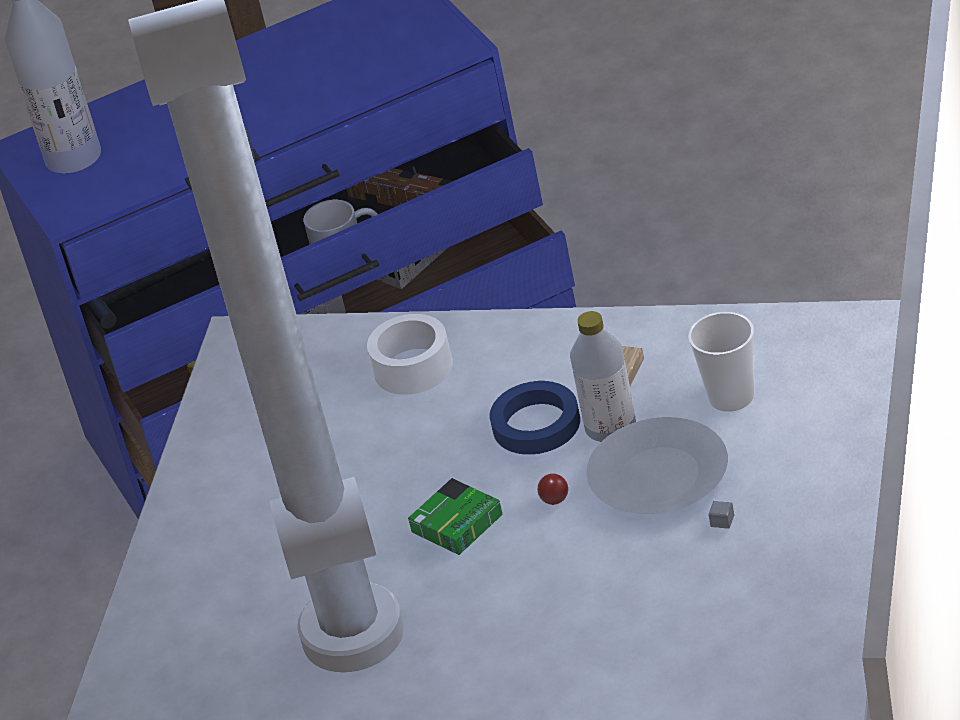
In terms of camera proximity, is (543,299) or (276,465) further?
(543,299)

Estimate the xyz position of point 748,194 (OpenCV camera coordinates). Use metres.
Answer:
(0.463, -0.286, 5.307)

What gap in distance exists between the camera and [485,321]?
13.086 ft

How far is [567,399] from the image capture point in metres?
3.805

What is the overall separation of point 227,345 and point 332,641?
63.4cm

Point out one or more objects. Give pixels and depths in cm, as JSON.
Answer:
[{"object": "plate", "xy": [657, 465], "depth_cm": 371.4}]

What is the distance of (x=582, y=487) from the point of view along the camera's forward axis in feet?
12.184

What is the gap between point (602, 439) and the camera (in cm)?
376.7

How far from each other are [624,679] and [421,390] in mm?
595

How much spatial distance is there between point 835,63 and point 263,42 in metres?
1.224

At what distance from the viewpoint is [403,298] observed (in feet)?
15.895

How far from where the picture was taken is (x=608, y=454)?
3.730m

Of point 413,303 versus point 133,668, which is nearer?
point 133,668

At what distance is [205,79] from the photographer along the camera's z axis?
314.9 centimetres

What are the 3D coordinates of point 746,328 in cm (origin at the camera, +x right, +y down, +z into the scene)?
(32.4, -3.8, 374.5)

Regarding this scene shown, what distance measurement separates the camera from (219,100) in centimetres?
317.3

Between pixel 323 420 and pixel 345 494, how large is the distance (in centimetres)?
9.8

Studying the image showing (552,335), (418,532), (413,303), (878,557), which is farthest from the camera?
(413,303)
